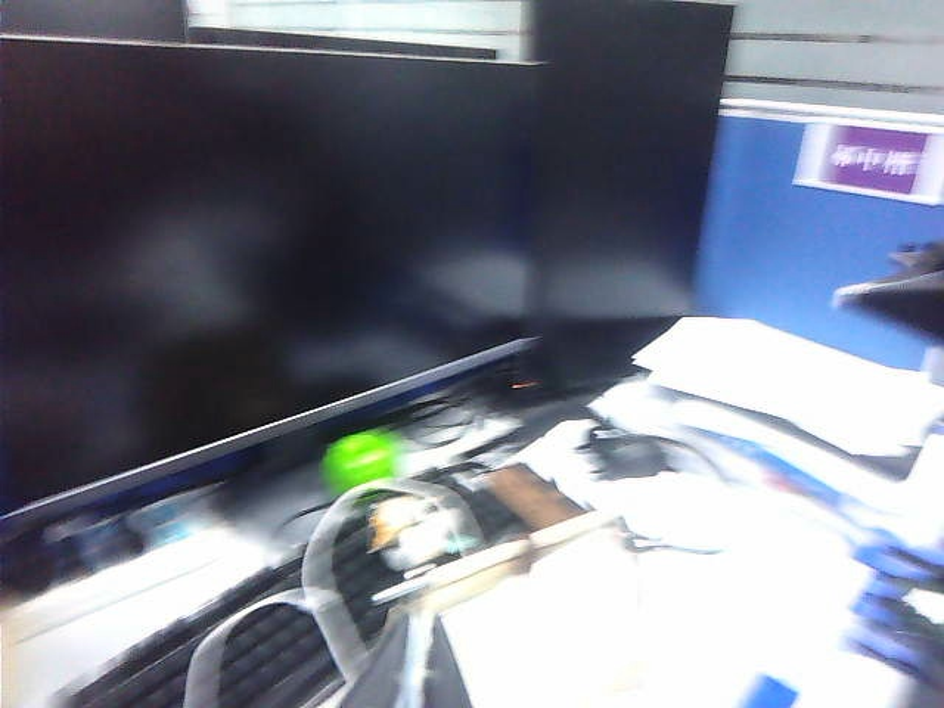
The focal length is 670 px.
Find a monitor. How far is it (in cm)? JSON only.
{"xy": [260, 242], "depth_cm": 61.0}
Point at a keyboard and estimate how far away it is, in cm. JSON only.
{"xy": [276, 660], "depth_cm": 55.1}
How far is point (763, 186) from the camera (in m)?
1.094
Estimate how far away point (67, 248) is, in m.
0.500
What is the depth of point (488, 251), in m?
0.831
